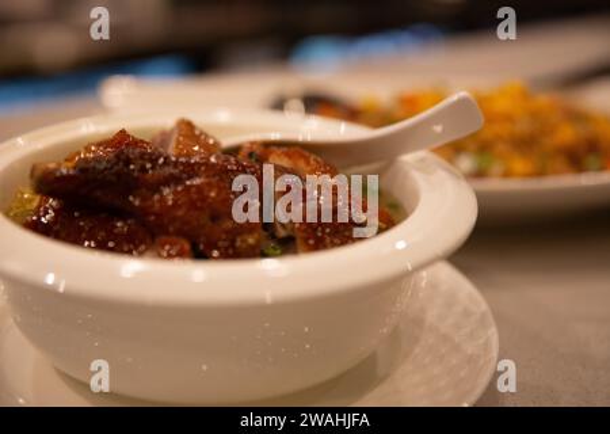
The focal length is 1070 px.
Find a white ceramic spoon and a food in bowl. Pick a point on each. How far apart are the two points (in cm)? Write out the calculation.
White ceramic spoon: pixel (384, 139), depth ≈ 44.6 cm
Food in bowl: pixel (175, 198), depth ≈ 37.4 cm
Difference in the image plane ≈ 8.3 cm
Depth difference = 44.6 − 37.4 = 7.2 cm
Total distance = √(difference in the image plane² + depth difference²) = √(8.3² + 7.2²) = 11.0 cm
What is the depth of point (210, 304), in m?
0.337
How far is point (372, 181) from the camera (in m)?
0.454
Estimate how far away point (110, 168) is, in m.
0.374
